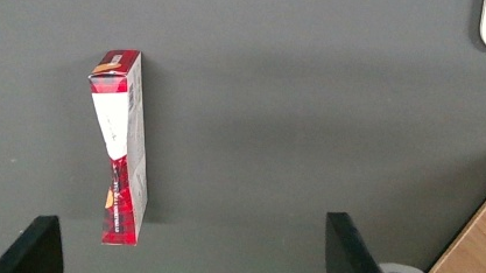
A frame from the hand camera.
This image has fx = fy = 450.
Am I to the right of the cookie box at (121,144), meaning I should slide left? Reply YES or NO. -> YES
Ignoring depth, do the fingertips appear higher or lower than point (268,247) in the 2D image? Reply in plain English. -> The fingertips are higher in the 2D image.
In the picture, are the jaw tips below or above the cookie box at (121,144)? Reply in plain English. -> In the picture, the jaw tips are below the cookie box at (121,144).
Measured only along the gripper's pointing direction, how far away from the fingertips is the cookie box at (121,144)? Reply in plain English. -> The fingertips would draw even with the cookie box at (121,144) after a forward move of 12.4 inches.
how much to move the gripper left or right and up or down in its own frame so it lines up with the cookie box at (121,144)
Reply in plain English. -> The in-plane displacement from the gripper axis to the cookie box at (121,144) amounts to 3.8 inches left and 3.0 inches down.
